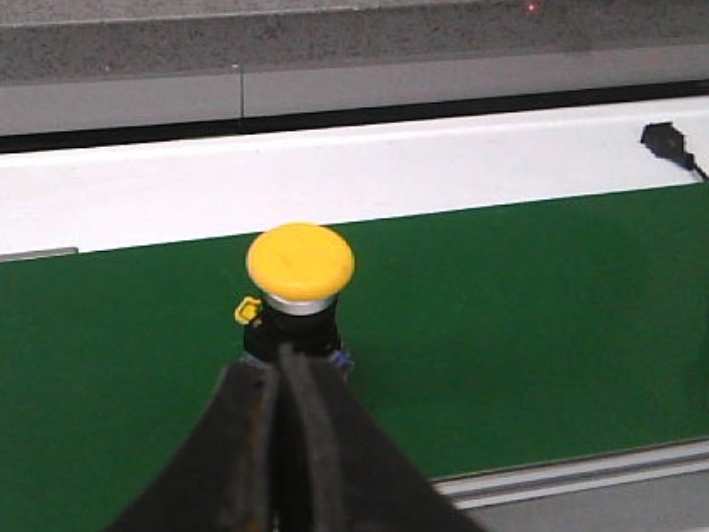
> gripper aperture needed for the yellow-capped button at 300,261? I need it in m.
Around 0.039 m across.
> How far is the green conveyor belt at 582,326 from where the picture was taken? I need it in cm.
Around 37.4 cm.
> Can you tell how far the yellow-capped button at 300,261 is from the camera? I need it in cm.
Estimated at 30.3 cm.
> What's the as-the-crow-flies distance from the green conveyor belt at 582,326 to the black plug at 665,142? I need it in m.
Approximately 0.266 m.
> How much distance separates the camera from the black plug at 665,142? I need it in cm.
58.0 cm from the camera.
